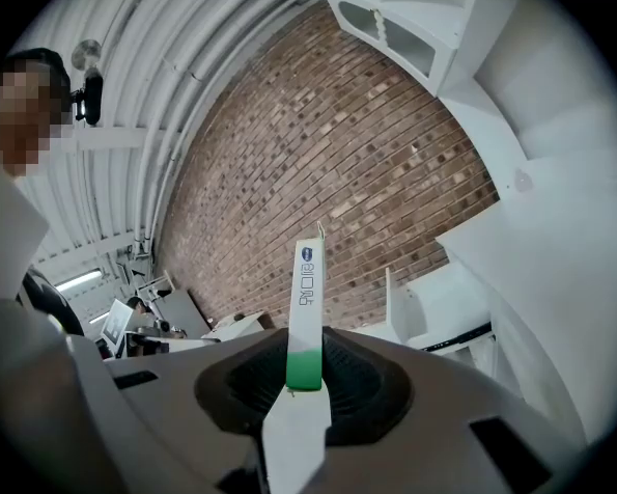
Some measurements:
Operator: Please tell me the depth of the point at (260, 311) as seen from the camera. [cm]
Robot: 136.9cm
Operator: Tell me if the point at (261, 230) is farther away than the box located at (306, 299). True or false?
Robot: true
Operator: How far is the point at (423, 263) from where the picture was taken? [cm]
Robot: 72.7cm
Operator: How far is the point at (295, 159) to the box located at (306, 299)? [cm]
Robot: 95.1cm
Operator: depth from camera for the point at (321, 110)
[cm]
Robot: 72.8cm
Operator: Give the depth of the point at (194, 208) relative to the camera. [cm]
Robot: 142.6cm
